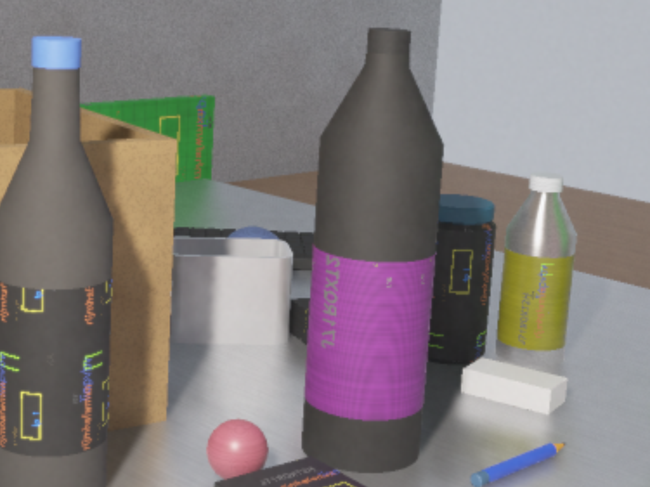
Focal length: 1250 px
The depth at the box at 513,385 is 105 centimetres.
Checking point 309,427 against the bottle at 536,278, the one with less depth is point 309,427.
In the real scene, the bottle at 536,278 and the box at 513,385 are separated by 13 centimetres, point to point.
The Euclidean distance from the bin at 231,292 to the ball at 236,448 measures 31 centimetres.
As the crow flies, point 125,422 to point 383,442 is 20 centimetres.
The estimated depth of the bin at 231,292 from the camera is 115 centimetres.
The range from the camera to the ball at 236,448 is 85 centimetres.
